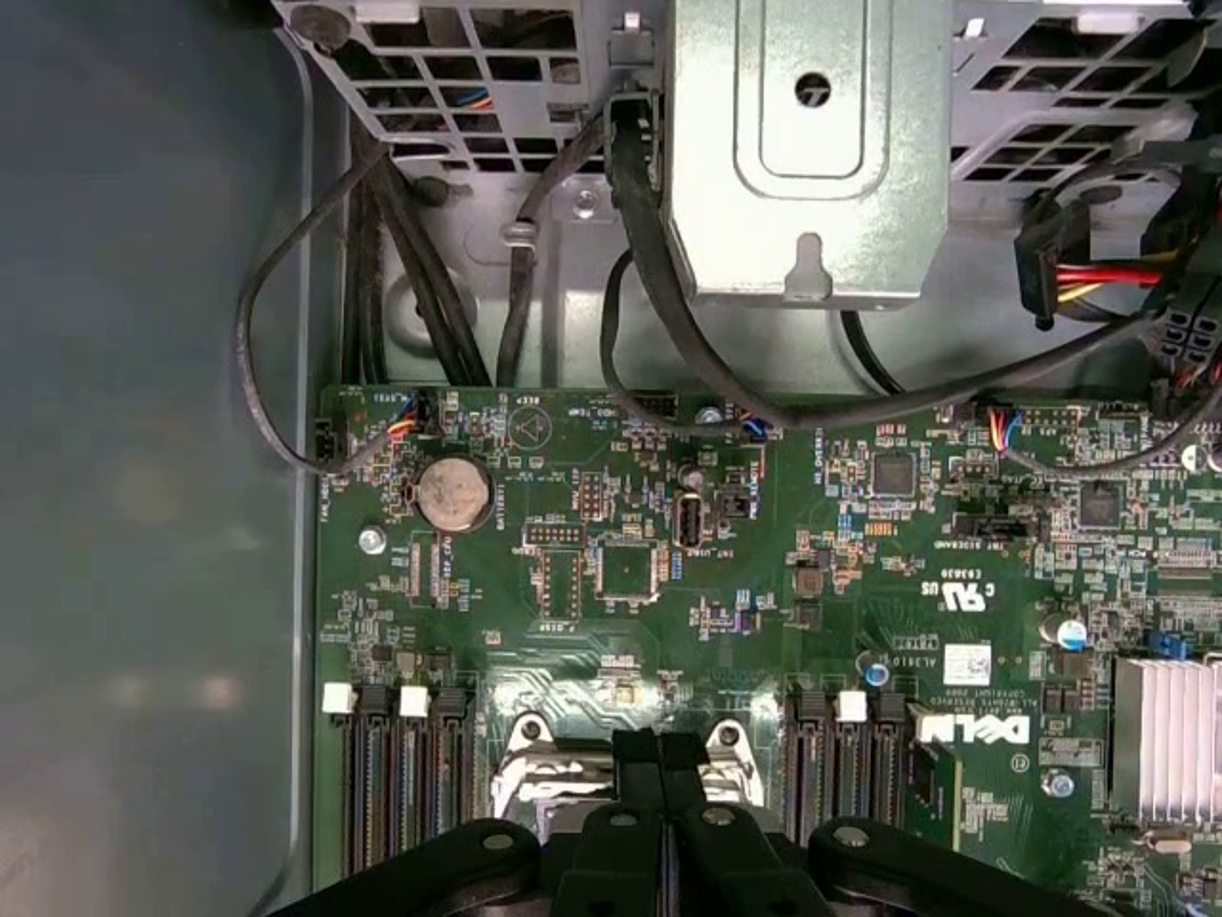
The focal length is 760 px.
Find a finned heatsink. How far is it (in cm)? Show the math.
Location: (1165, 734)
Edges: (1166, 661), (1166, 822)
Size in the image = 822 - 661 = 161 px
Physical size: about 4.4 cm
Distance from the camera = focal length * physical size / size in the image = 760 * 4.4 / 161 = 20.8 cm
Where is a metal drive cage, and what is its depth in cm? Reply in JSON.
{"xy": [812, 144], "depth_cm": 13.0}
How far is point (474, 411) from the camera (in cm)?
21.3
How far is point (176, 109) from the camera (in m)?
0.148
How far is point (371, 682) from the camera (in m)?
0.213
